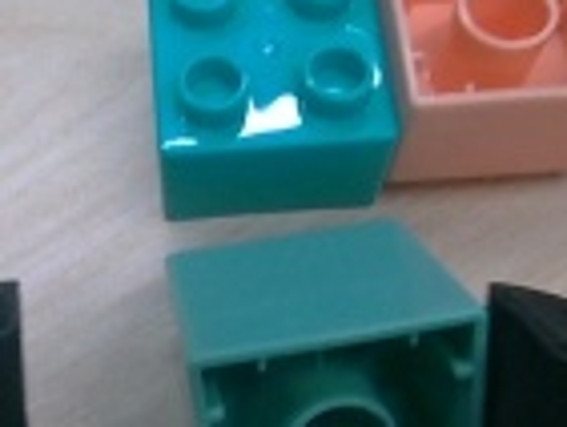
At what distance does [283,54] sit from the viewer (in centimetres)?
12.2

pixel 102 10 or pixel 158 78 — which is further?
pixel 102 10

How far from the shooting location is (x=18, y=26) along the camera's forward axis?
0.480 feet

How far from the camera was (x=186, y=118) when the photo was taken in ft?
0.383

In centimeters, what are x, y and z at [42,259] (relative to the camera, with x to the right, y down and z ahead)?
(-3.6, 0.7, 12.7)

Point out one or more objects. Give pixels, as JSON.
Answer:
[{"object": "green block", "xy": [331, 400]}]

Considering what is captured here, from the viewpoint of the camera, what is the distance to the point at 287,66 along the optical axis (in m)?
0.121

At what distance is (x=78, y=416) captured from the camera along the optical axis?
116mm

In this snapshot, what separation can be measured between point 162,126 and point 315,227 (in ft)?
0.094

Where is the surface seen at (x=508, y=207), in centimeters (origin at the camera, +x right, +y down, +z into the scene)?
(3.3, -0.1, 13.5)

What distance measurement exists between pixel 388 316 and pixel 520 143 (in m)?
0.051

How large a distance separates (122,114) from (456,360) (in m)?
0.075

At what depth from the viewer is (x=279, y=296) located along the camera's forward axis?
8.9 centimetres

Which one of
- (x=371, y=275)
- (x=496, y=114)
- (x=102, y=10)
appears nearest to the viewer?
(x=371, y=275)

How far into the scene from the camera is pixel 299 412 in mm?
81

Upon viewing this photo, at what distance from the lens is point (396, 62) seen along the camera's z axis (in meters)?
0.120
